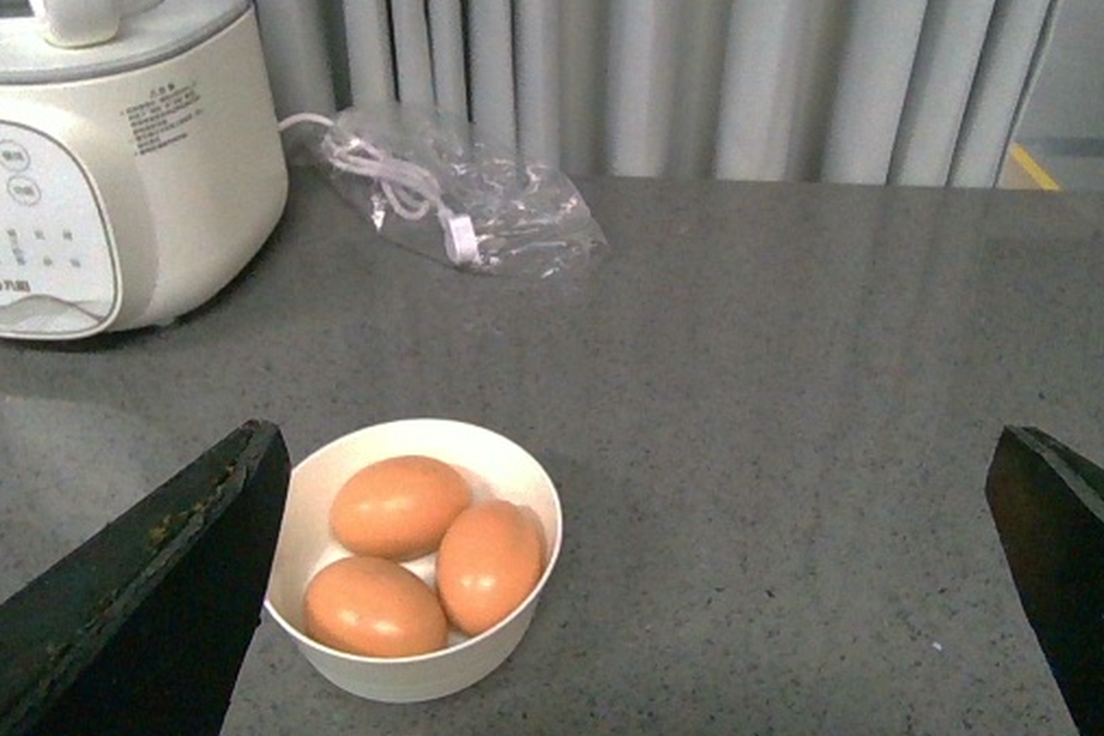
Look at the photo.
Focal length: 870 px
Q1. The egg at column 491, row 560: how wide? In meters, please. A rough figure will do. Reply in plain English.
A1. A grasp on the egg at column 491, row 560 requires a jaw opening of about 0.05 m.

